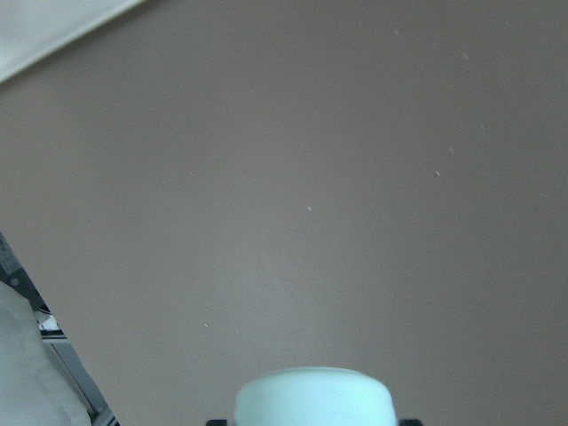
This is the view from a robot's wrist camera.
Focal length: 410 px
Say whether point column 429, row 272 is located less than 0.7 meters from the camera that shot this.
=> yep
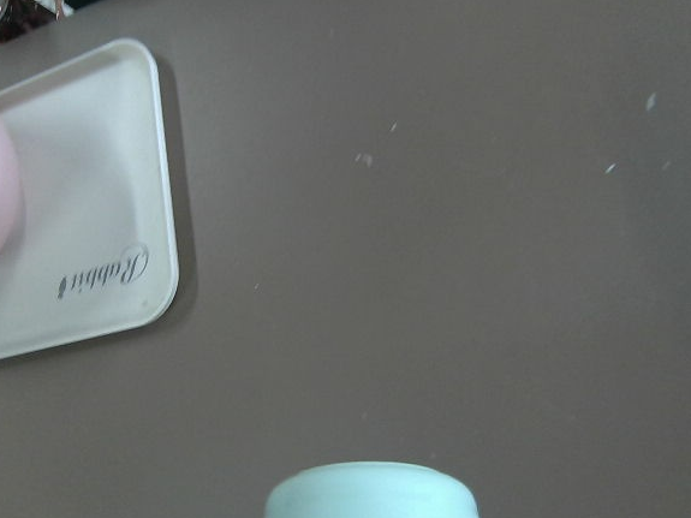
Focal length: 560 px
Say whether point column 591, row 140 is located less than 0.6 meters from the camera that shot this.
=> yep
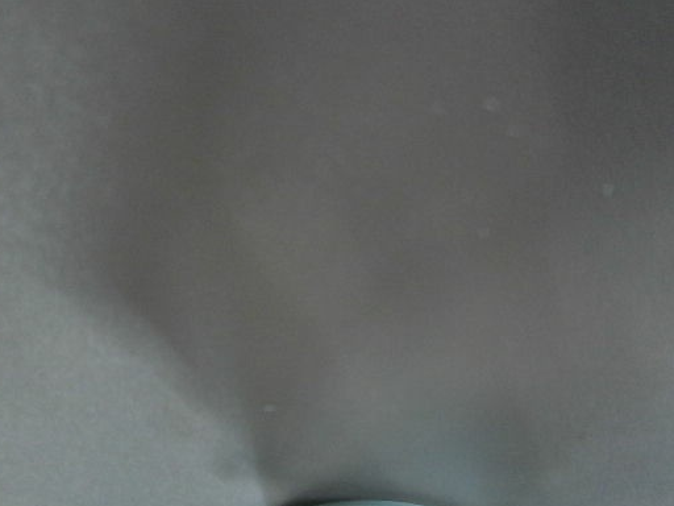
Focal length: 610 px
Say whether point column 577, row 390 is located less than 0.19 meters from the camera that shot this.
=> yep
